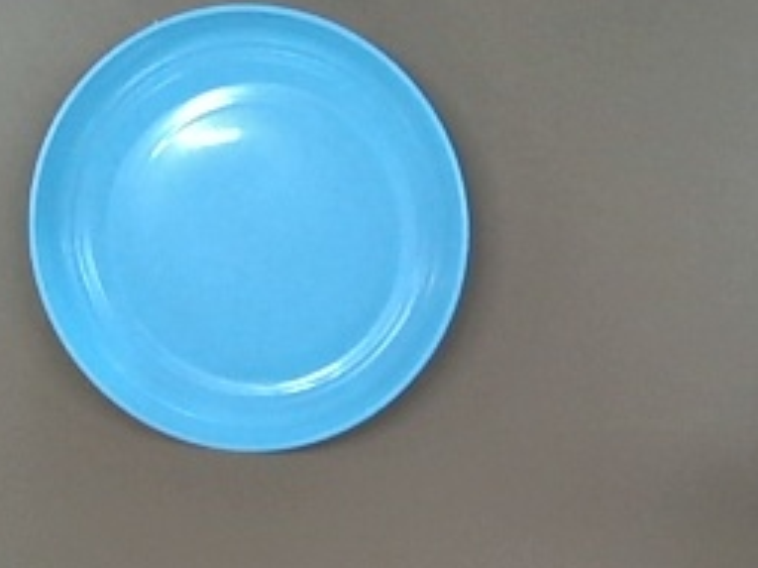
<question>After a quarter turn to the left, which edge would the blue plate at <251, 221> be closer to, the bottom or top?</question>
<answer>Bottom</answer>
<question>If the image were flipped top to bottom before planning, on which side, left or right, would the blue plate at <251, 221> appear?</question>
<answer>Left</answer>
